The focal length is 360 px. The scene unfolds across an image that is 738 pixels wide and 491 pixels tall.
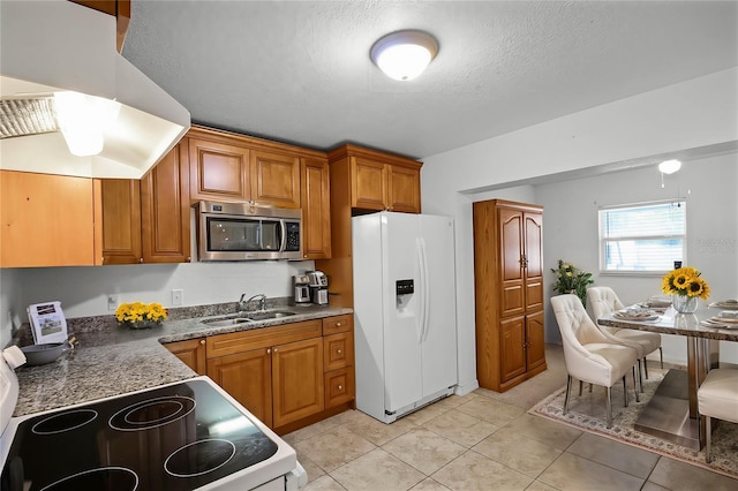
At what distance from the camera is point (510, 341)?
3711mm

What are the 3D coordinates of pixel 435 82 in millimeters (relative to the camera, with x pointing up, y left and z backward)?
(969, -394, -2158)

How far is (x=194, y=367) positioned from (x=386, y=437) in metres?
1.47

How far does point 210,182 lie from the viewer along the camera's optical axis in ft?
9.08

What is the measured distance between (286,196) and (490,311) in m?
2.26

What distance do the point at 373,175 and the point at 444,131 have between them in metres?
0.75

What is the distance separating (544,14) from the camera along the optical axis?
1.57 meters

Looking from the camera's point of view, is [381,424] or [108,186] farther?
[381,424]

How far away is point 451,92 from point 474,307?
223 centimetres

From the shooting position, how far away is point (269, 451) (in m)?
0.88

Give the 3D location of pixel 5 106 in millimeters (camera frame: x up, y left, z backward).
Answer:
(315, 826, -825)

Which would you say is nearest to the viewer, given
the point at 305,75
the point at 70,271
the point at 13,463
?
the point at 13,463

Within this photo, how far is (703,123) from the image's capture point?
217 centimetres

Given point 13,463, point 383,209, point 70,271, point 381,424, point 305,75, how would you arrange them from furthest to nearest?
point 383,209 > point 381,424 > point 70,271 > point 305,75 > point 13,463

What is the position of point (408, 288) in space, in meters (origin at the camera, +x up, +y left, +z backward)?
(-0.38, -0.35, -3.17)

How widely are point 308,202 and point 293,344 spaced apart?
4.07 feet

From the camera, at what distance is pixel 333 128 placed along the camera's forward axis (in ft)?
9.47

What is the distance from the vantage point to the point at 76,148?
1.14 metres

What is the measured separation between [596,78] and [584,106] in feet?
1.44

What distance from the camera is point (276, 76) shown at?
2.04 meters

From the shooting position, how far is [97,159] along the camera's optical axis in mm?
1318

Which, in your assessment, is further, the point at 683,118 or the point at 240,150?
the point at 240,150

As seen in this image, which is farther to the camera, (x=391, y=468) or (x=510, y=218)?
(x=510, y=218)
